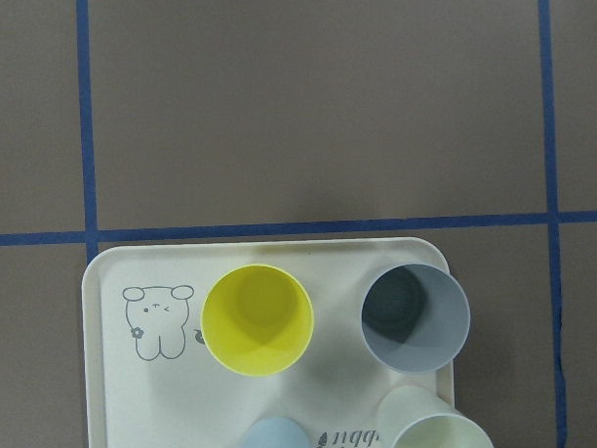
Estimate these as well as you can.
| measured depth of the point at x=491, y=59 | 397 millimeters |
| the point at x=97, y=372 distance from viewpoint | 382 millimeters |
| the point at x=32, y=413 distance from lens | 385 millimeters |
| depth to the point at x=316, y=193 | 393 millimeters |
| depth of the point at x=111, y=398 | 384 millimeters |
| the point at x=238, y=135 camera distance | 391 millimeters |
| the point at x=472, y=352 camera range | 397 millimeters |
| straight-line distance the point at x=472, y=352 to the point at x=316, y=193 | 195 millimeters |
